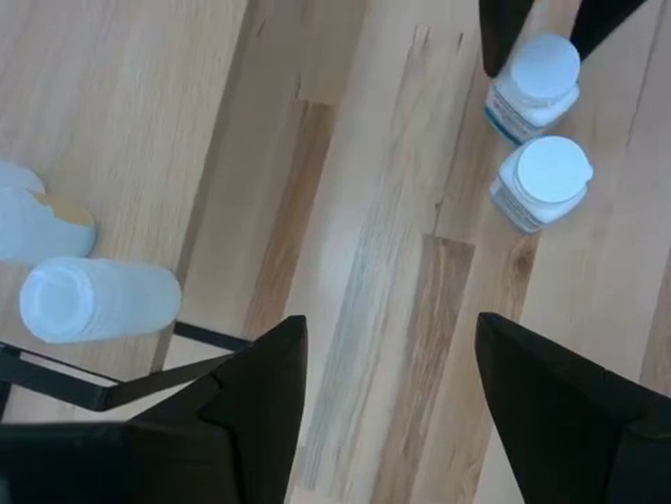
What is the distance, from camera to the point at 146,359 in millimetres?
222

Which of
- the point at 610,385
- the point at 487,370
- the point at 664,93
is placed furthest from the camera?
the point at 664,93

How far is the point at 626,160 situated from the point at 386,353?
0.755ft

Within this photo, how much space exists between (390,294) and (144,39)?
0.23 metres

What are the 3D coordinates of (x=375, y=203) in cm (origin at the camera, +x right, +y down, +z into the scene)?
(3.2, -3.8, 36.1)

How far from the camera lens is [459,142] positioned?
0.35 meters

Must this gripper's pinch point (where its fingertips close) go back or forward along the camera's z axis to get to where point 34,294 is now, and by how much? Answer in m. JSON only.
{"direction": "forward", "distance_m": 0.065}

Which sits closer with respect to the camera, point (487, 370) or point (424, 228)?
point (487, 370)

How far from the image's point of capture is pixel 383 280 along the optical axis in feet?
1.16

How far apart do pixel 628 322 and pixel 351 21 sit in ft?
1.05

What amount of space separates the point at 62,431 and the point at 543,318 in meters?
0.34

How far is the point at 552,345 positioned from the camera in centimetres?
8.6

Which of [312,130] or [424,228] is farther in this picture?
[312,130]

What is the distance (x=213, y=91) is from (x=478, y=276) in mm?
226

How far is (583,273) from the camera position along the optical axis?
1.069ft

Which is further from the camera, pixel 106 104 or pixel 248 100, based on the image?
pixel 248 100

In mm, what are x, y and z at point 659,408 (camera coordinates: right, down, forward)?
(45, 22, 60)

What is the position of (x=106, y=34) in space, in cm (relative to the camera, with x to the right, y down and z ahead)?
(-12.2, -11.6, 24.4)

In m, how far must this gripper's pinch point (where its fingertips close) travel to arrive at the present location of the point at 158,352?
0.16

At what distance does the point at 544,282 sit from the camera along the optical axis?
331 millimetres

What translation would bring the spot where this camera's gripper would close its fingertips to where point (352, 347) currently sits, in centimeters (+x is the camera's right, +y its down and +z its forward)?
(0.0, 5.5, 24.5)

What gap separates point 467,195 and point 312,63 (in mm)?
170

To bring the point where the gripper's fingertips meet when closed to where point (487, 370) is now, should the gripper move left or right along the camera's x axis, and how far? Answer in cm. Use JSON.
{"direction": "right", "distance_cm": 2.0}

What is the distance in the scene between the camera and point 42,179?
0.24m

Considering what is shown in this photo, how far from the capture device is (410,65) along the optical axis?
0.37 metres

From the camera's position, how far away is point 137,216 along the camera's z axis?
9.08 inches

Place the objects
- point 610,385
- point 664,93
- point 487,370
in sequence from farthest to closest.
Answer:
point 664,93 → point 487,370 → point 610,385
